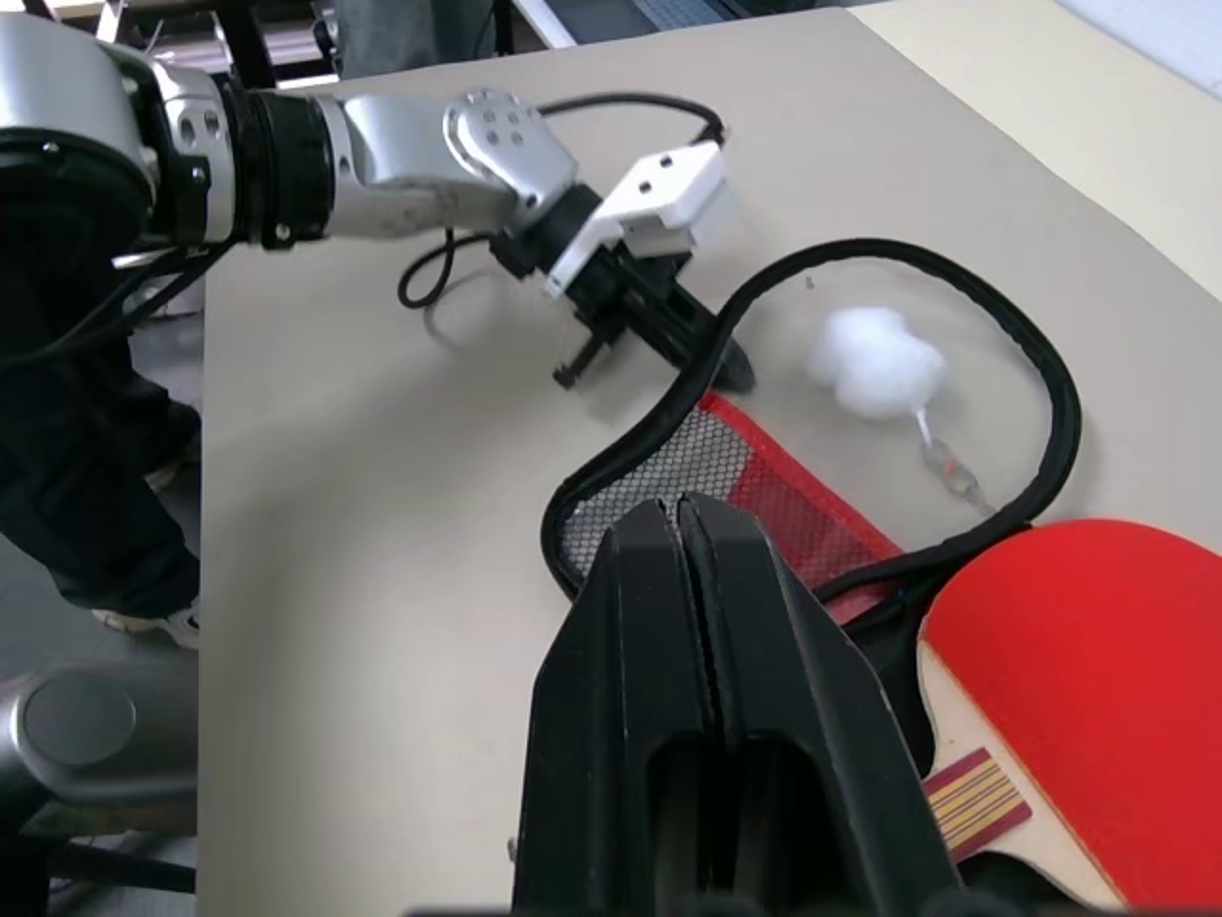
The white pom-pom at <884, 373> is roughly 4.7 cm across.
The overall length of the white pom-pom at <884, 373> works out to 6.6 cm.
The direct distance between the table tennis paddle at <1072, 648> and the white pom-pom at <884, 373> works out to 14.7 cm.
